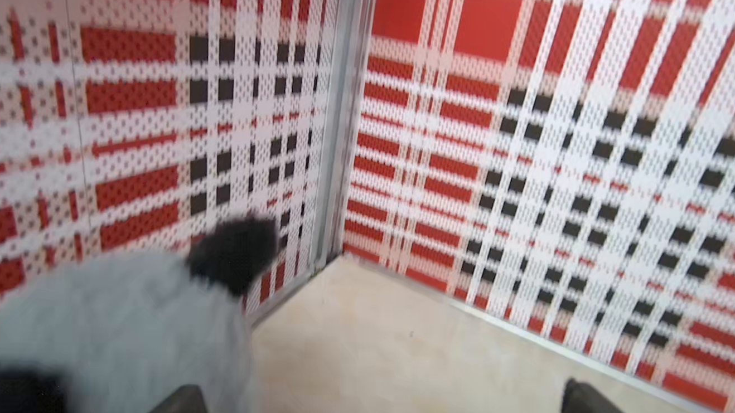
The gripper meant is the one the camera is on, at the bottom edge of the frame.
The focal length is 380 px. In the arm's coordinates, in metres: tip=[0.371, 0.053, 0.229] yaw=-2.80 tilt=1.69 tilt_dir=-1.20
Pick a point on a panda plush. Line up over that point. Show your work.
Panda plush: at (100, 351)
Where the gripper would land: below the image
Gap right in the image ~ -0.080 m
Gap up in the image ~ 0.015 m
Image right, in the arm's axes = (cos(yaw), sin(yaw)) = (cos(-2.80), sin(-2.80)) = (-0.942, -0.335)
Image up, in the arm's axes = (-sin(yaw), cos(yaw)) = (0.335, -0.942)
Move = gap right * image right + gap up * image up = -0.080 * (-0.942, -0.335) + 0.015 * (0.335, -0.942) = (0.080, 0.013) m
Goal = tip + move = (0.371, 0.053) + (0.080, 0.013) = (0.451, 0.066) m
Distance to move = sqrt(0.080**2 + 0.013**2) = 0.081 m
Already lined up (within 0.02 m)? 0.081 >= 0.02, so no
